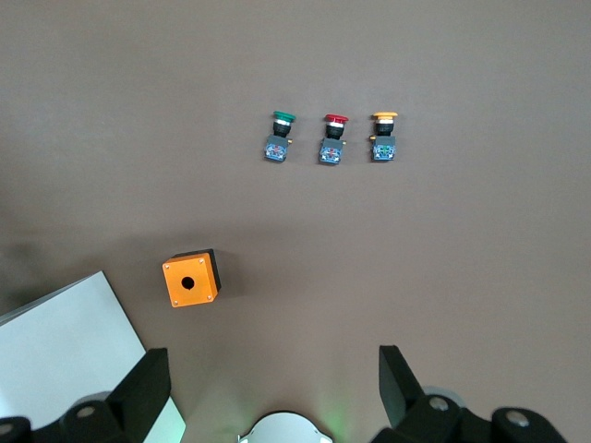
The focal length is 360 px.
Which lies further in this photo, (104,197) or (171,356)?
(171,356)

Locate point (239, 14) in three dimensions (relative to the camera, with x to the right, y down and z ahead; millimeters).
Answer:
(-95, -341, 579)

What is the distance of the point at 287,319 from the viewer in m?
0.674

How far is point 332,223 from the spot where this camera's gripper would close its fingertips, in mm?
485

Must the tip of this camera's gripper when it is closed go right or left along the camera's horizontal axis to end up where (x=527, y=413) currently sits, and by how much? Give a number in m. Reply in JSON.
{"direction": "right", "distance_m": 0.073}

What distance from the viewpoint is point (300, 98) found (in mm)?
602

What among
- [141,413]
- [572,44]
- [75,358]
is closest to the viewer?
[141,413]

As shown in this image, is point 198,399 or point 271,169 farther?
point 198,399

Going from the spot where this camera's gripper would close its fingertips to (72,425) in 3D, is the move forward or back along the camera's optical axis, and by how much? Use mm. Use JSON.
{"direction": "back", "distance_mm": 66}

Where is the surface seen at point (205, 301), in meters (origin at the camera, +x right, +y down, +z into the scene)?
(-0.156, 0.132, 0.603)

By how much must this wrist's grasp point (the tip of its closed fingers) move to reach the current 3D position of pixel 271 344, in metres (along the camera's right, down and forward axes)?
(-0.040, 0.174, 0.520)

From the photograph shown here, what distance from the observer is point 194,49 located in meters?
0.590

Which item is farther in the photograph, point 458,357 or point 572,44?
point 458,357

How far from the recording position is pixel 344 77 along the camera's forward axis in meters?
0.595

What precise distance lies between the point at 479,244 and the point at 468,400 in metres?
0.318

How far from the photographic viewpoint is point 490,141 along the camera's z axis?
0.610 meters

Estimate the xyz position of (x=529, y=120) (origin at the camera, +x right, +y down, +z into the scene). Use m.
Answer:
(0.395, -0.175, 0.602)

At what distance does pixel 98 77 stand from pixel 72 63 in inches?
1.87

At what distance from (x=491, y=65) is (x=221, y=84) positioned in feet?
1.483

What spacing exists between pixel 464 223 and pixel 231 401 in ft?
1.840

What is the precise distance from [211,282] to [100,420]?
1.694 feet

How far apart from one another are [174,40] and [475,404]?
0.874 m

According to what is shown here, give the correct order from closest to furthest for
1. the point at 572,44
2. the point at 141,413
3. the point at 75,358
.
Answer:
the point at 141,413, the point at 75,358, the point at 572,44

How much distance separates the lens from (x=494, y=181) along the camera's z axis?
62.2cm

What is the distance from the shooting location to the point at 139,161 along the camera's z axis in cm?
62.5

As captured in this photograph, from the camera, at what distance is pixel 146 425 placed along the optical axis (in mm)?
128

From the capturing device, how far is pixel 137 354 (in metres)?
0.651
